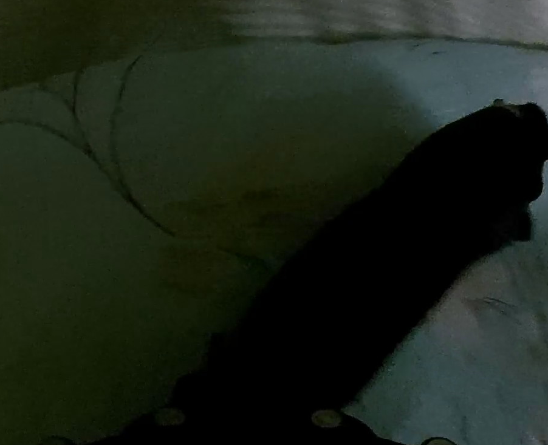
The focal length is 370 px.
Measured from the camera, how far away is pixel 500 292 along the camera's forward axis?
0.221 metres

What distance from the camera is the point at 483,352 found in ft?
0.646

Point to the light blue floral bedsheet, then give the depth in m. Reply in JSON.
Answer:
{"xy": [73, 266], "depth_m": 0.140}

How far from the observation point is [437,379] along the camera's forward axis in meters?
0.183

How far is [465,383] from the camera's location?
0.607ft

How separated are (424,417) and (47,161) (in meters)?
0.231

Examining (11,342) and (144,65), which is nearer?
(11,342)

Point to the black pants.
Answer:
(408, 255)

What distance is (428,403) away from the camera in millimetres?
176

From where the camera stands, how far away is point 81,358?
13.5 cm

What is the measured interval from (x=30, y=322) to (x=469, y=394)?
0.234 metres

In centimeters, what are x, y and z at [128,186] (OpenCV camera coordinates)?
(-6.4, -1.7, 15.6)

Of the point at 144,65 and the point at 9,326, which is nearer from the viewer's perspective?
the point at 9,326

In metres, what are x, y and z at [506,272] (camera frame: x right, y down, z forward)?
(0.167, 0.033, 0.229)

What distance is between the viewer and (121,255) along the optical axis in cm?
15.0

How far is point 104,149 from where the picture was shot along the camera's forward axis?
0.154 metres

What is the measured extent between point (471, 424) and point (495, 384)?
31 millimetres

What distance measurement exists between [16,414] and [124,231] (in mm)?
98

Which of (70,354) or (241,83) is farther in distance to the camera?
(241,83)
